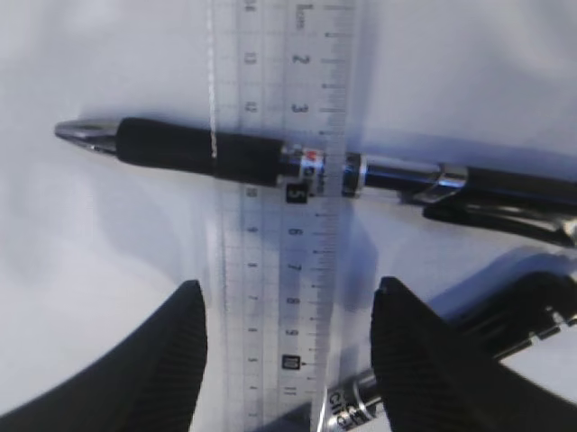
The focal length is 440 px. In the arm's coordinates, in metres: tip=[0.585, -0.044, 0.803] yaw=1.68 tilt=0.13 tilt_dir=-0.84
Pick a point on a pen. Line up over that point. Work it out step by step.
Pen: pixel (521, 204)
Where the gripper would land: (285, 291)
Error right in the picture: about 0.056 m
Error up in the picture: about 0.030 m
Picture right, in the arm's axes = (cos(yaw), sin(yaw)) = (cos(1.68), sin(1.68)) = (-0.109, 0.994)
Picture up, in the arm's axes = (-sin(yaw), cos(yaw)) = (-0.994, -0.109)
Move = error right * picture right + error up * picture up = 0.056 * (-0.109, 0.994) + 0.030 * (-0.994, -0.109) = (-0.036, 0.052) m
Goal = tip + move = (0.585, -0.044) + (-0.036, 0.052) = (0.549, 0.008) m
Length of the move = sqrt((-0.036)^2 + 0.052^2) = 0.063 m
Lined up to begin with (within 0.02 m)? 0.063 >= 0.02, so no
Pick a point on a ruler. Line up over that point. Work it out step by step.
Ruler: pixel (279, 51)
Where the gripper would land: (285, 291)
Error right in the picture: about -0.002 m
Error up in the picture: about 0.062 m
Picture right, in the arm's axes = (cos(yaw), sin(yaw)) = (cos(1.68), sin(1.68)) = (-0.109, 0.994)
Picture up, in the arm's axes = (-sin(yaw), cos(yaw)) = (-0.994, -0.109)
Move = error right * picture right + error up * picture up = -0.002 * (-0.109, 0.994) + 0.062 * (-0.994, -0.109) = (-0.061, -0.009) m
Goal = tip + move = (0.585, -0.044) + (-0.061, -0.009) = (0.524, -0.053) m
Length of the move = sqrt((-0.061)^2 + (-0.009)^2) = 0.062 m
Lined up to begin with (within 0.02 m)? 0.062 >= 0.02, so no
